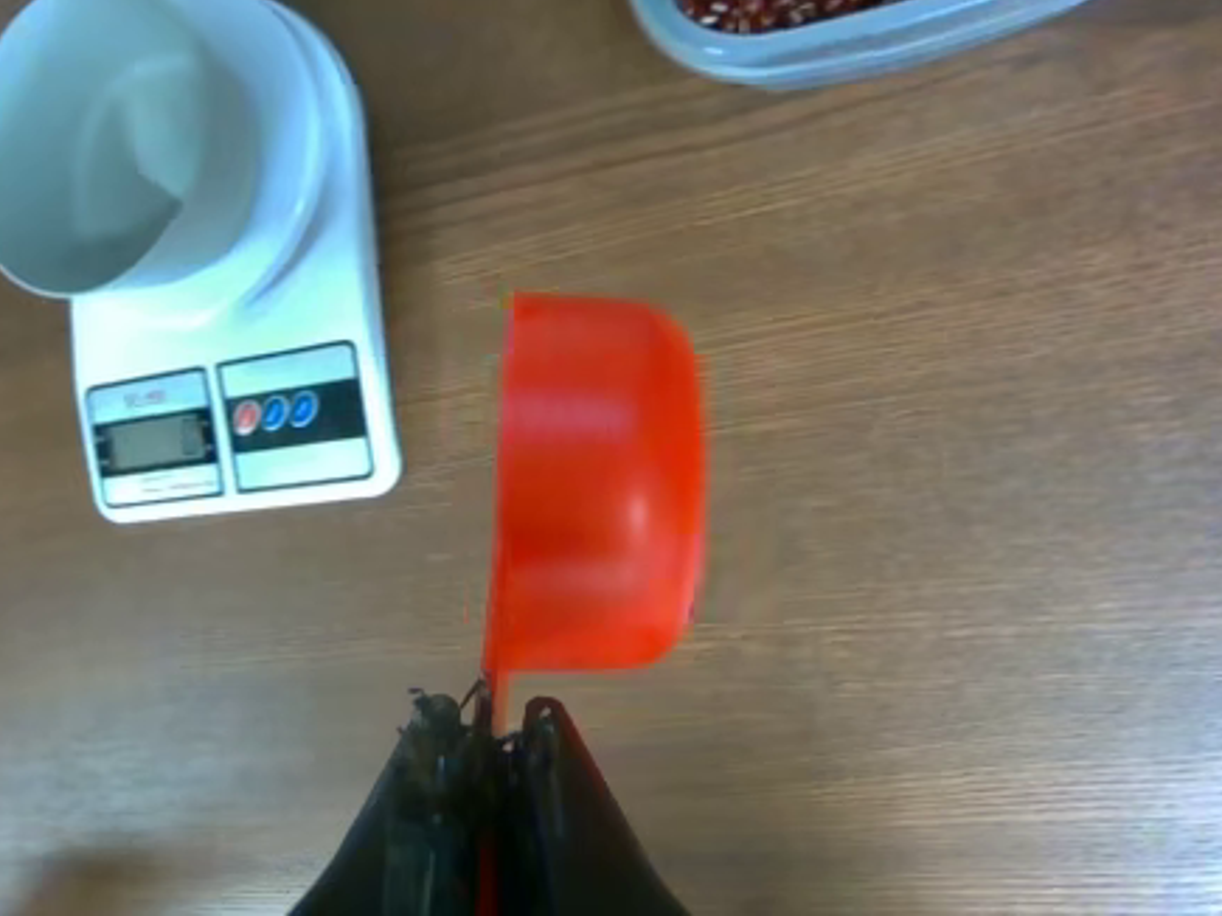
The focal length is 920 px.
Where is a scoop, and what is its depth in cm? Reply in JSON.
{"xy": [599, 456], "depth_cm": 9.5}
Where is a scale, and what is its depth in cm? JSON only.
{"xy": [228, 363], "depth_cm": 38.3}
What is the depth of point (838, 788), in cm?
30.8
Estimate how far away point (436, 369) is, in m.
0.371
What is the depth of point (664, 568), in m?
0.097
